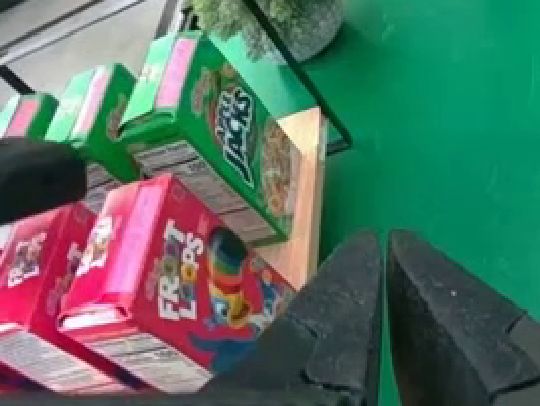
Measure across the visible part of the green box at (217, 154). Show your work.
Real size ≈ 13.2 cm
Endpoints: (145, 65), (285, 236)
Size in pixels = √((285 − 145)² + (236 − 65)²) = 221 px
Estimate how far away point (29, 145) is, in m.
0.286
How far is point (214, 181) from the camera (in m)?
0.368
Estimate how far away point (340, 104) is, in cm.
53.9
